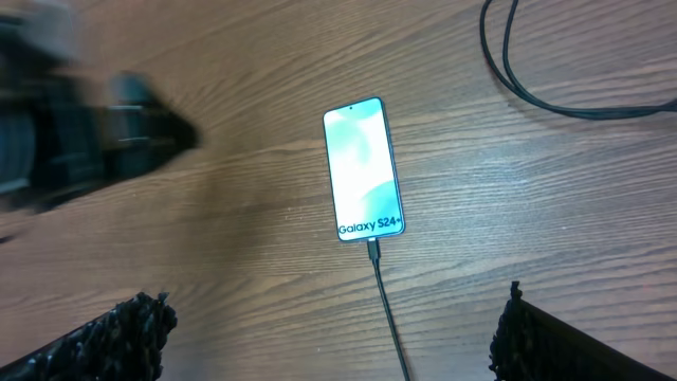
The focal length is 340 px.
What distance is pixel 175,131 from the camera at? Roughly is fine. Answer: Approx. 10 inches.
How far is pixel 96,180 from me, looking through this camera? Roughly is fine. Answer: Approx. 8 inches.
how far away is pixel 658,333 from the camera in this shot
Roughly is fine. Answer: Approx. 11 inches.
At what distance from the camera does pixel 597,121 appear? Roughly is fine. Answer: Approx. 13 inches.
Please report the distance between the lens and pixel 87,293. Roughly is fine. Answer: Approx. 21 inches.
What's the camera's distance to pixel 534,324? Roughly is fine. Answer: Approx. 3 inches.
